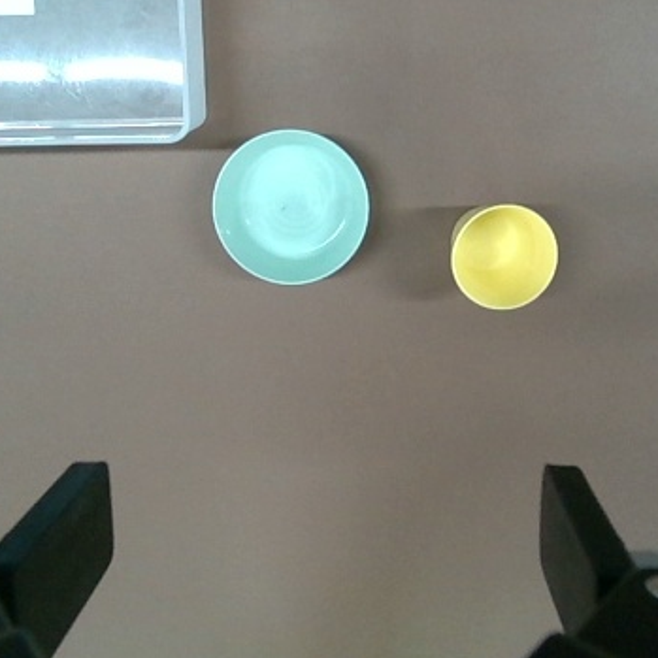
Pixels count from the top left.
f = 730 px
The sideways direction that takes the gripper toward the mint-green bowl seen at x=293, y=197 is left.
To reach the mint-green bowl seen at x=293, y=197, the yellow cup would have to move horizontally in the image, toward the left.
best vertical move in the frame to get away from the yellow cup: down
